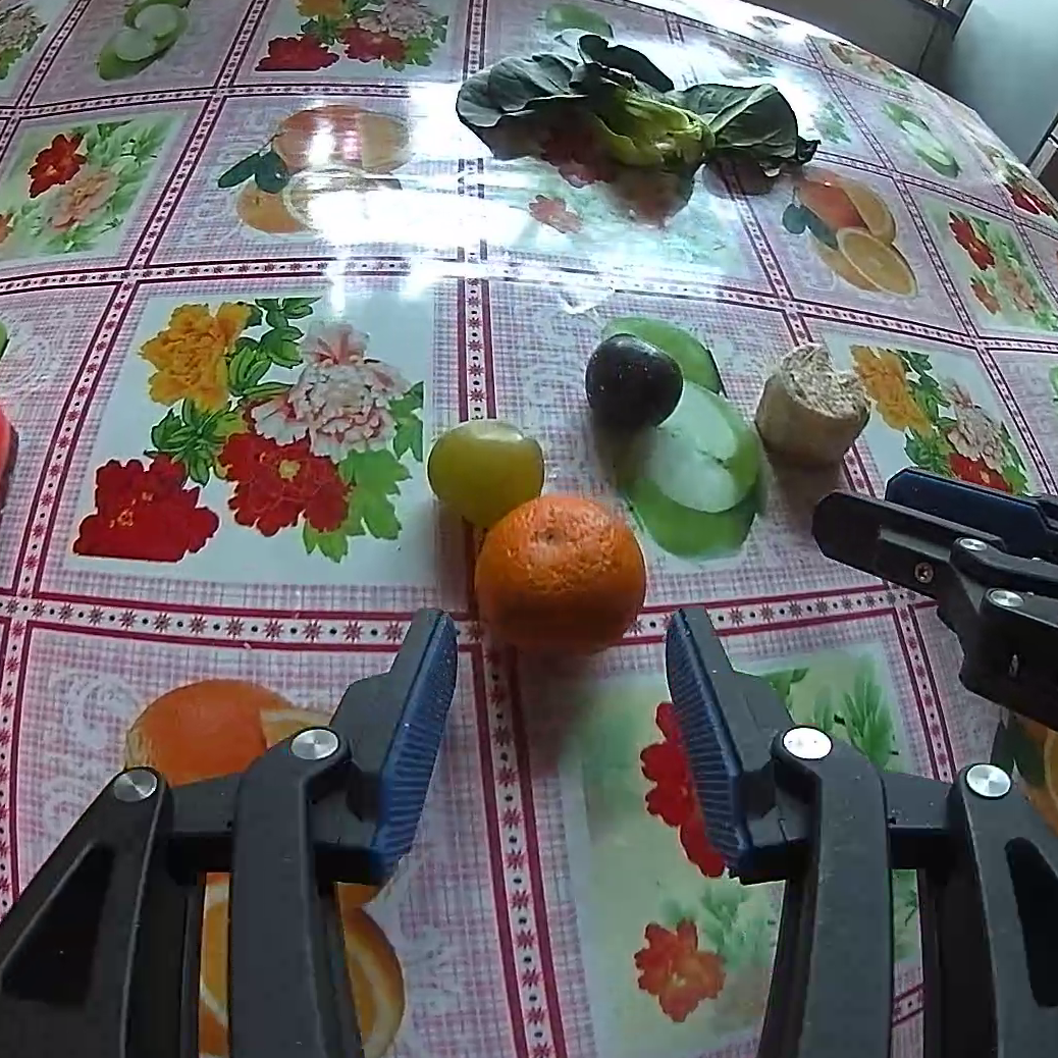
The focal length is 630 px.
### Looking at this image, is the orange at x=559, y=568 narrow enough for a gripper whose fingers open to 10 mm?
No.

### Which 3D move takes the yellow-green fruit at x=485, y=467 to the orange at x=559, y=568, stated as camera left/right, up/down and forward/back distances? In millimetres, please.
right 17, down 20, back 20

